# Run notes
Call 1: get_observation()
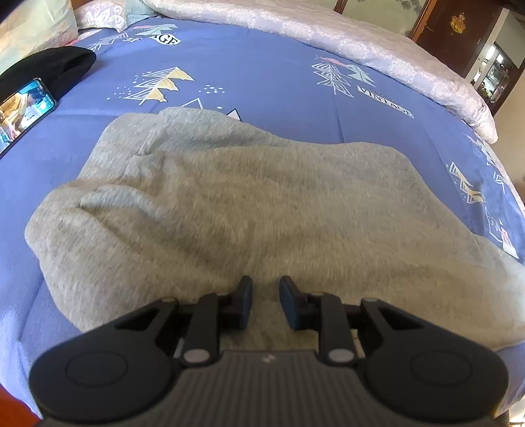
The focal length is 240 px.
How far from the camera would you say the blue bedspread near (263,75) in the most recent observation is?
approximately 39.1cm
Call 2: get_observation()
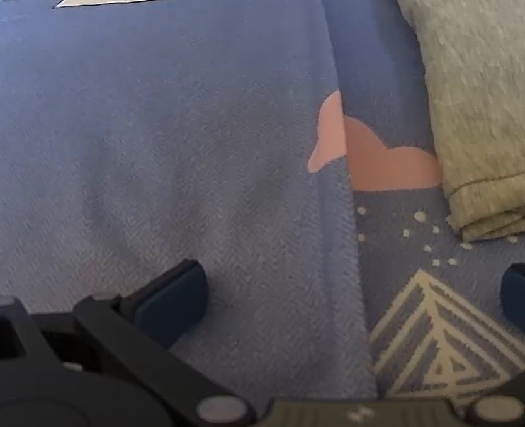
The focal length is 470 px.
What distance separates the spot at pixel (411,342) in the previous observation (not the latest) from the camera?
approximately 5.8cm
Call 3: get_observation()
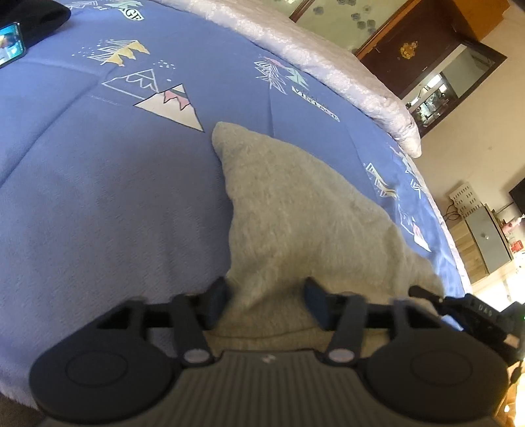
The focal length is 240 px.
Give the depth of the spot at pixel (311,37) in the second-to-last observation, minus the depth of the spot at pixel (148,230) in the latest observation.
9.1cm
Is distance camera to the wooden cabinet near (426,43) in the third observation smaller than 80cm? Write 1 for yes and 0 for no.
0
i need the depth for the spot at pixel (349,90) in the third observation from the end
approximately 46.6cm
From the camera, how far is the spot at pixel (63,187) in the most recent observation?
approximately 13.2cm
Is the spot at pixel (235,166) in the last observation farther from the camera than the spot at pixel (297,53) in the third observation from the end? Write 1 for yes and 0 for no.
0
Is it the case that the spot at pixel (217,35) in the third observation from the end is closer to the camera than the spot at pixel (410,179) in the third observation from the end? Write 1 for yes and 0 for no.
0
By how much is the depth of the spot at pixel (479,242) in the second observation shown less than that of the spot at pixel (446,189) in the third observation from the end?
18.8cm
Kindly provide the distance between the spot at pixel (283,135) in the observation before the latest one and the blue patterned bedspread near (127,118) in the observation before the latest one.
approximately 7.5cm
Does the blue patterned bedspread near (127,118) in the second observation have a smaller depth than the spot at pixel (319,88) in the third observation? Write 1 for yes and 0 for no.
1
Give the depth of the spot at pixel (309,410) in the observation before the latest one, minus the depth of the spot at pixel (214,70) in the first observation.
-30.1cm
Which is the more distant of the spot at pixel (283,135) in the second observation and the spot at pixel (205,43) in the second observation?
the spot at pixel (205,43) in the second observation
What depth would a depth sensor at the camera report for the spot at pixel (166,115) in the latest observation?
approximately 24.7cm
